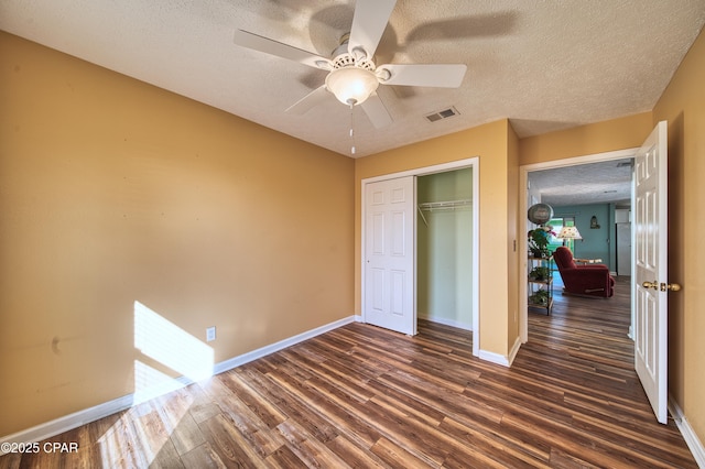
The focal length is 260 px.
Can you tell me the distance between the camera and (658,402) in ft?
5.92

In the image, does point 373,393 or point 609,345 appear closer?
point 373,393

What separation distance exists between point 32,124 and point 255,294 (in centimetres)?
199

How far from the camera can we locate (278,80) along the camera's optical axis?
1.99 m

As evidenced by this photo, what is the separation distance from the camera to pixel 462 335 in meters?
3.41

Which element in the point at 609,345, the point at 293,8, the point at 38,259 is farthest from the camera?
the point at 609,345

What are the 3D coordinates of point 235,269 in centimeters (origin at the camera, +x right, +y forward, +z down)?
(-117, 261, 35)

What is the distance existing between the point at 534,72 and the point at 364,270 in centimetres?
289

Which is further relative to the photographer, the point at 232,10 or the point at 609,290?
the point at 609,290

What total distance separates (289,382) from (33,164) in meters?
2.38

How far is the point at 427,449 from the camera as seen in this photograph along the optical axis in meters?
1.61

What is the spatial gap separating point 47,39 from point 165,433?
8.59 ft

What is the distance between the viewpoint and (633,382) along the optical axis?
7.57 feet

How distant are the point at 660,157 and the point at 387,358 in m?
2.71

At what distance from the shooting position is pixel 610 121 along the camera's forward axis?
2588 mm

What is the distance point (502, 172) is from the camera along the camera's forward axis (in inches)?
104

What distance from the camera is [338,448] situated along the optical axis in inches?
63.9

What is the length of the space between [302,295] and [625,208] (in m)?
11.0

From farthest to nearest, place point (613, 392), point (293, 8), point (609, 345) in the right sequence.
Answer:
point (609, 345)
point (613, 392)
point (293, 8)

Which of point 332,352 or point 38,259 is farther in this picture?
point 332,352

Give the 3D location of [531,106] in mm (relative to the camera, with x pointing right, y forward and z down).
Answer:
(1601, 2340, -1148)

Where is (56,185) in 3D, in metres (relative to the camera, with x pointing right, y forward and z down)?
(-1.95, 1.73, -0.32)

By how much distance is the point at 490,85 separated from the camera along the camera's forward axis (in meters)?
2.04
